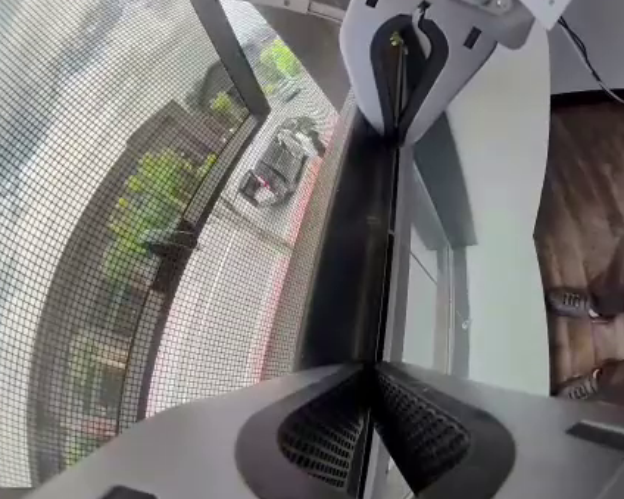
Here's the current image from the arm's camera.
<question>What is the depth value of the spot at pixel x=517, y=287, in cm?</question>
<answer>62.8 cm.</answer>
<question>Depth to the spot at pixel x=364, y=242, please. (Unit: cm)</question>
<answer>12.9 cm.</answer>
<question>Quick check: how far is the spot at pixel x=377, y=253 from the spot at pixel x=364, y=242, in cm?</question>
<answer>1.1 cm.</answer>
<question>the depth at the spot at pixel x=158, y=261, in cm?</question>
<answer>33.3 cm.</answer>
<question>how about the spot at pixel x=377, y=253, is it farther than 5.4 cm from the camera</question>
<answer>Yes.</answer>
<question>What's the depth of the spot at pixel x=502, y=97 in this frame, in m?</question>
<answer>0.310 m.</answer>
